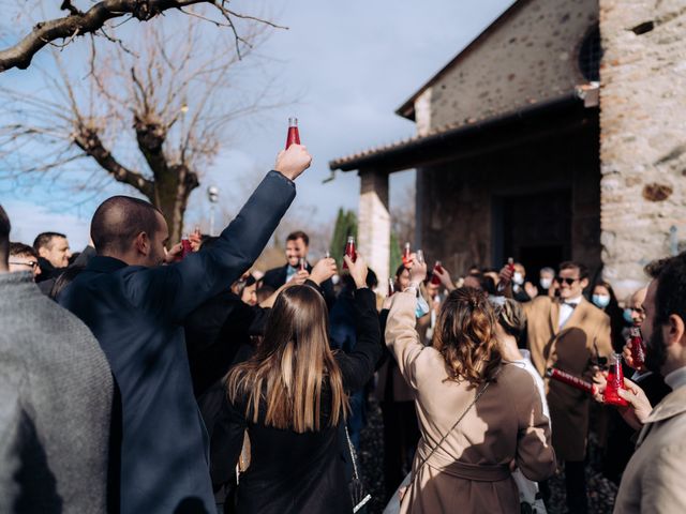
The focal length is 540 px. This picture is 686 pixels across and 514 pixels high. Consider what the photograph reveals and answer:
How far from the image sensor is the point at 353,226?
27891 millimetres

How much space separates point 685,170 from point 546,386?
3306 mm

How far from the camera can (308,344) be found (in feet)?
6.98

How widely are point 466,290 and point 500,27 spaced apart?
10541 mm

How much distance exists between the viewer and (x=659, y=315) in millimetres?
1379

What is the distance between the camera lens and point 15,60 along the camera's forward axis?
338 centimetres

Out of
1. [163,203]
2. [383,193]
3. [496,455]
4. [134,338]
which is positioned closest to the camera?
[134,338]

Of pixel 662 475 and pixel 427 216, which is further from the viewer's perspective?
pixel 427 216

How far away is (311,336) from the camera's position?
2137 mm

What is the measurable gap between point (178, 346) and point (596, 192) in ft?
30.0

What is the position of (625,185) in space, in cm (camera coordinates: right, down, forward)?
(337, -85, 647)

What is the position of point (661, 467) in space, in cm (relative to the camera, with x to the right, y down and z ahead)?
(67, 45, 115)

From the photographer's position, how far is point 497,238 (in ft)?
36.7

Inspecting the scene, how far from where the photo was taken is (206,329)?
95.1 inches

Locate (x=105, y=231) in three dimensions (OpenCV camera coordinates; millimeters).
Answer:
(-834, -88, 1907)

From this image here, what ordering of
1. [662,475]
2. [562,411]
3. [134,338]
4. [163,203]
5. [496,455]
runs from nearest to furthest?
[662,475] → [134,338] → [496,455] → [562,411] → [163,203]

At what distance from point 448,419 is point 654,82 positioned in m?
5.83

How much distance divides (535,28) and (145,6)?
9.40 m

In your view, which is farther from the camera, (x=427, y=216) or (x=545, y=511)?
(x=427, y=216)

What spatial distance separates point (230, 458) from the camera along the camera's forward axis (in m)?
2.09

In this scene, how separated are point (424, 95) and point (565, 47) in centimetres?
340

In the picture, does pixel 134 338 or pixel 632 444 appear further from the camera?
pixel 632 444

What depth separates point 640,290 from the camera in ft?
13.0
